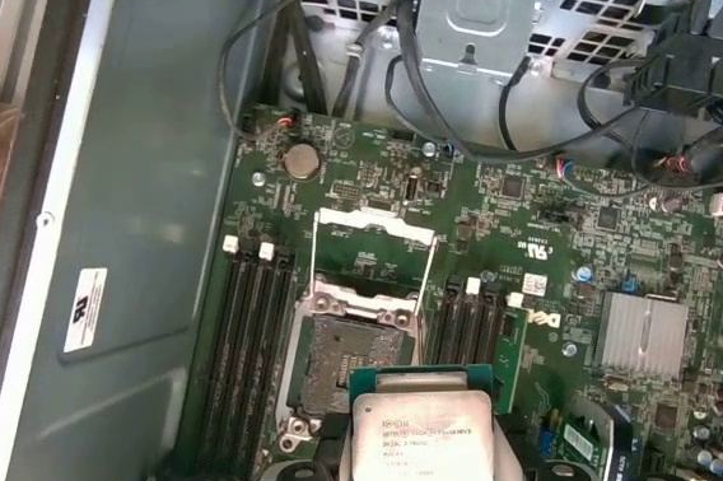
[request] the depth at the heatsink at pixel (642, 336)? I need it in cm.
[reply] 27.9 centimeters
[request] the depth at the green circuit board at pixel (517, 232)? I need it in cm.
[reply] 29.2 centimeters
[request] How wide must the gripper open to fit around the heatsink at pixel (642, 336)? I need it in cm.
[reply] 4.7 centimeters
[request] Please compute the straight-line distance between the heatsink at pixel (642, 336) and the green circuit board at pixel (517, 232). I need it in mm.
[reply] 89 millimeters
